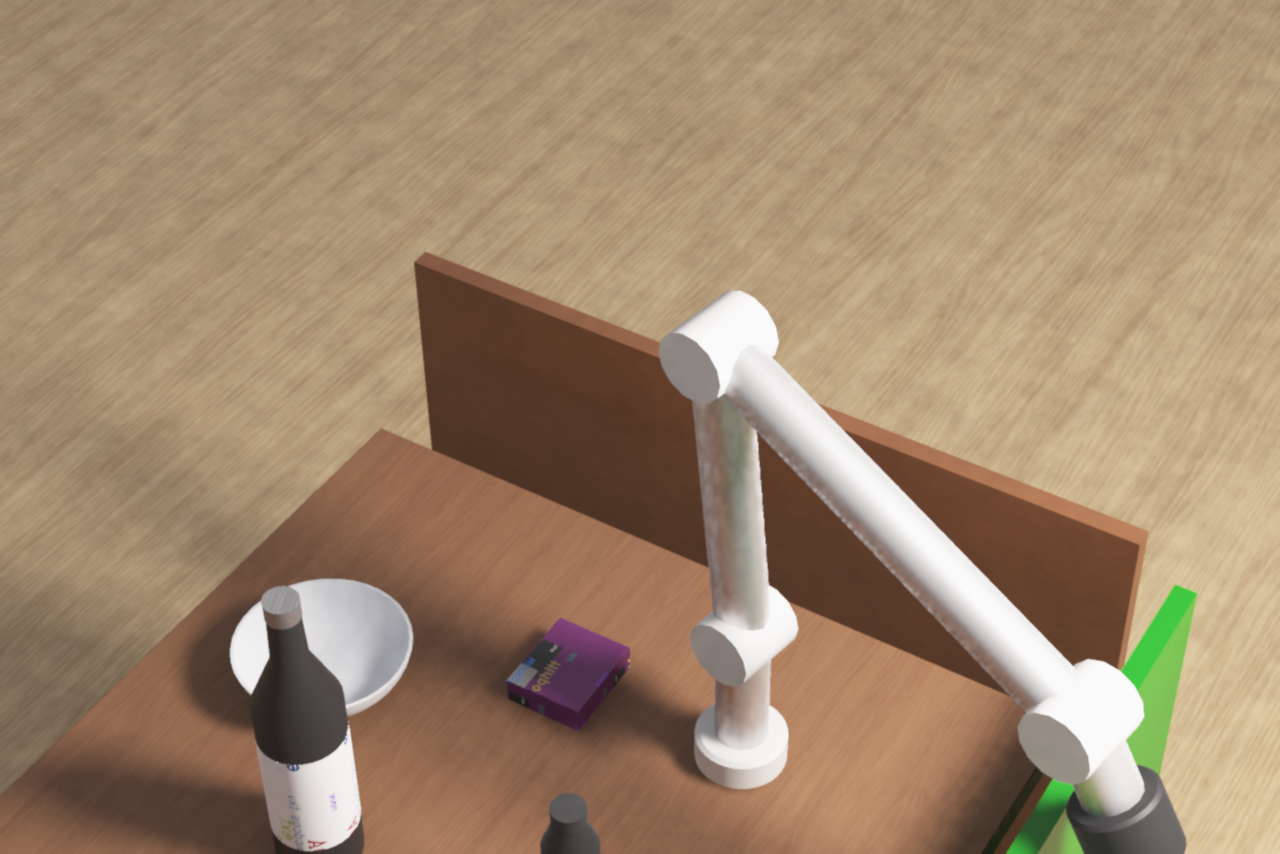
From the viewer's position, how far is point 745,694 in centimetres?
201.7

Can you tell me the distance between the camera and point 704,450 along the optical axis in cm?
186.1

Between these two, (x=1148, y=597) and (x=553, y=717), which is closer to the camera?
(x=553, y=717)

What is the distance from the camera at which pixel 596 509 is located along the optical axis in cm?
247.5

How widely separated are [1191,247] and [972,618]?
206.6 cm

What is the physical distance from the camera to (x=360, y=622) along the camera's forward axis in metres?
2.207

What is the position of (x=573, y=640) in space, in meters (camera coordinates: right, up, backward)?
(-0.061, -0.195, -2.175)

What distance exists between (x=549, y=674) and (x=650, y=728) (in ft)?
0.338

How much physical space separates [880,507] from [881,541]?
0.025m

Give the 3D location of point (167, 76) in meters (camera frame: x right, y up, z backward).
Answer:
(-0.799, 0.593, -4.034)

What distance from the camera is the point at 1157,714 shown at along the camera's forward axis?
6.583ft

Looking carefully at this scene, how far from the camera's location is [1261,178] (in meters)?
3.781

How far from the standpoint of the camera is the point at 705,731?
2082 mm

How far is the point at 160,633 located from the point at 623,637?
3.459 ft

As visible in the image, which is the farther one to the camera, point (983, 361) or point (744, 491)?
point (983, 361)

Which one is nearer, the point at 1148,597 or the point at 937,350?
the point at 1148,597

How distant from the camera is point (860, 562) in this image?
7.546ft
